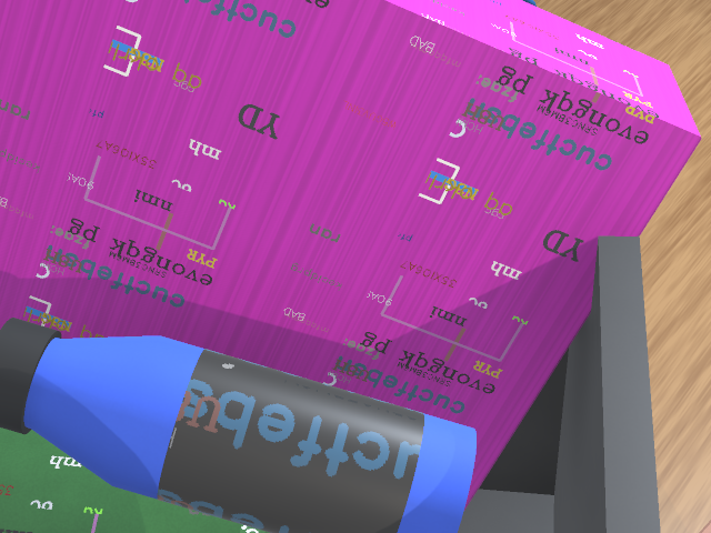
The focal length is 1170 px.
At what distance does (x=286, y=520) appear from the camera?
310 mm

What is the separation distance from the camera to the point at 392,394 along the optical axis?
1.245ft

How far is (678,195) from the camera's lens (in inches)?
28.51

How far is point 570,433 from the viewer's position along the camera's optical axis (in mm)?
435

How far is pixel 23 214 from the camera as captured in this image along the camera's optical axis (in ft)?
1.162

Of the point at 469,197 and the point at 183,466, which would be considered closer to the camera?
the point at 183,466

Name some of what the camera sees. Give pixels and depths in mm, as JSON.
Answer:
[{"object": "bottle", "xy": [234, 434], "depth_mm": 305}]

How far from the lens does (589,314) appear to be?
1.180 feet

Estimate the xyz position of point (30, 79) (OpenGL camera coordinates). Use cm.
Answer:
(-9.2, 5.3, -33.1)

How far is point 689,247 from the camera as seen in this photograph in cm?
68.5

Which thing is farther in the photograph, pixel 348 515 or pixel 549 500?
pixel 549 500

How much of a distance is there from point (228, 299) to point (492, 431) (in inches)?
3.84

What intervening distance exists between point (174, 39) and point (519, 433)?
0.271m

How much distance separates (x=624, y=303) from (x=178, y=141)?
13.5 cm

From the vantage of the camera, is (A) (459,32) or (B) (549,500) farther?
(B) (549,500)

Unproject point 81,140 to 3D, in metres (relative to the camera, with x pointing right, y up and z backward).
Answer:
(-0.080, 0.037, -0.340)

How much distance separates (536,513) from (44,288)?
0.270 meters

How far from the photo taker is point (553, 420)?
0.513 m
